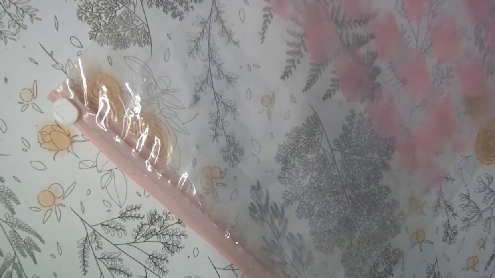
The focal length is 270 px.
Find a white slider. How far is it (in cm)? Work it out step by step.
Position in the image: (65, 112)
Opposite edges: (59, 98), (72, 124)
Size in pixels = sqrt((72 - 59)^2 + (124 - 98)^2) = 29 px
Actual size: about 1.7 cm
Depth = focal length * actual size / size in pixels = 270 * 1.7 / 29 = 15.8 cm
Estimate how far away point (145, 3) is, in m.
0.18
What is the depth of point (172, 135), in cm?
19.3
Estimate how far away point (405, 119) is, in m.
0.23
